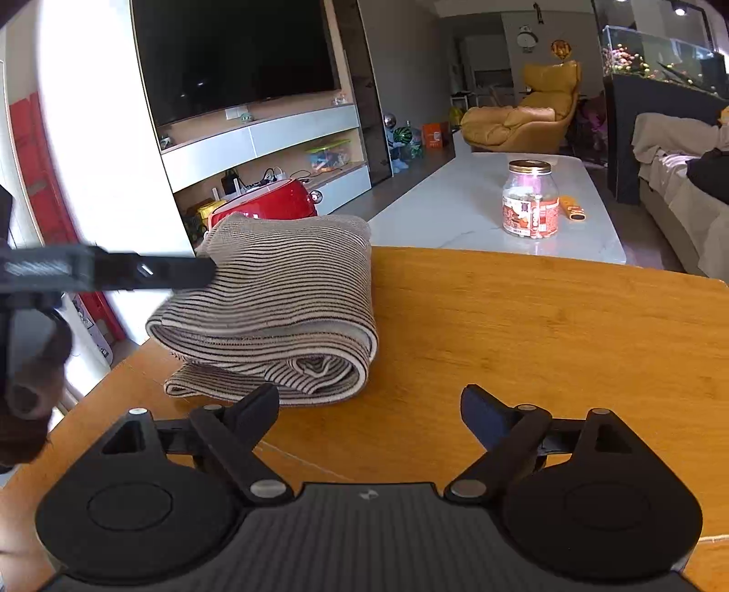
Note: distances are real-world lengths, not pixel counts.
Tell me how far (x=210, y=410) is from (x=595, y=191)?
106.9 cm

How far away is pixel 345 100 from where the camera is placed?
235.2cm

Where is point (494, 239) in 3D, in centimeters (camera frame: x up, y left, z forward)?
(13.7, -24.7, 62.8)

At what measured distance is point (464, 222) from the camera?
730 millimetres

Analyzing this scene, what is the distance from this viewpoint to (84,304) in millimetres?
1220

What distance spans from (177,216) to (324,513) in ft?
5.40

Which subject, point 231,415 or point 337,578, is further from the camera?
point 231,415

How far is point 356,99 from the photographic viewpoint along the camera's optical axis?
2.45 m

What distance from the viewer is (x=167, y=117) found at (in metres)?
1.28

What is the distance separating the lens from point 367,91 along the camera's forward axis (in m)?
2.51

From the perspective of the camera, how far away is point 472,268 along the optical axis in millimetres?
313

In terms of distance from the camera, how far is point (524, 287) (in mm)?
271

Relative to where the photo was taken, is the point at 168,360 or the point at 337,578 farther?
the point at 168,360

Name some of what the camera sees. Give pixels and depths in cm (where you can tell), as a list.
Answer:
- wooden table (523,328): 22.8 cm
- white coffee table (501,218)
- jar (531,205): 56.5 cm

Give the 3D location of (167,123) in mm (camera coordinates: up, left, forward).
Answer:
(922, 995, 1292)

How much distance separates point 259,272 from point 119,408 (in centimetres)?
18.5

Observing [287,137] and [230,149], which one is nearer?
[230,149]

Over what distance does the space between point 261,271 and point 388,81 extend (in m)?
3.79
